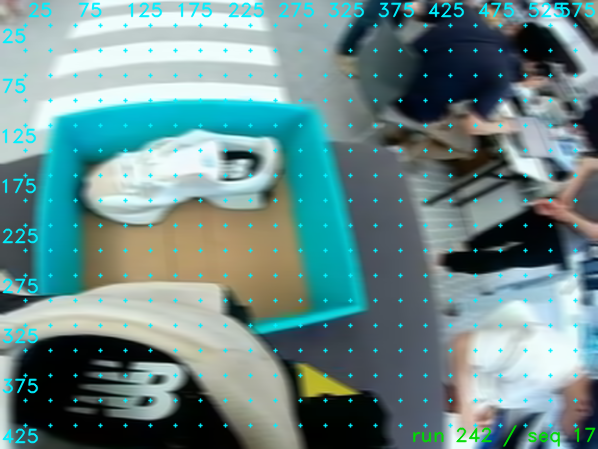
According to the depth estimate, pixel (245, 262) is 44 cm from the camera.
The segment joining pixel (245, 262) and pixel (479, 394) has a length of 98 cm.
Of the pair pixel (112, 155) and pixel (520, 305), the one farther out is pixel (520, 305).
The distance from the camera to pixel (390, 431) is 44 cm.
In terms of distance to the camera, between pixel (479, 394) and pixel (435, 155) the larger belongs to pixel (435, 155).
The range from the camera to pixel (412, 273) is 57 cm.
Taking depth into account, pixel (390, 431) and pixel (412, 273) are 33 cm apart.
